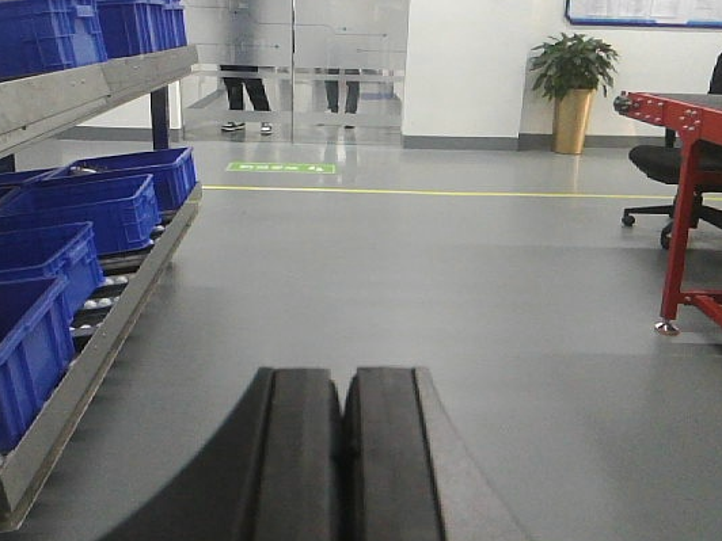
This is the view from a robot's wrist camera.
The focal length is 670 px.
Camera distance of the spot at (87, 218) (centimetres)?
The depth is 184.4cm.

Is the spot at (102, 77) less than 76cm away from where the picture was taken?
No.

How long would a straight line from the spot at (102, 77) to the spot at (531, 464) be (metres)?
Around 1.317m.

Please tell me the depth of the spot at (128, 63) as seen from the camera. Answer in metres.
1.582m, roughly.

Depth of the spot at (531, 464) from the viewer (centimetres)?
I'd say 162.2cm.

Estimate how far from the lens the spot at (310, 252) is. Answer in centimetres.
289.8cm or so.

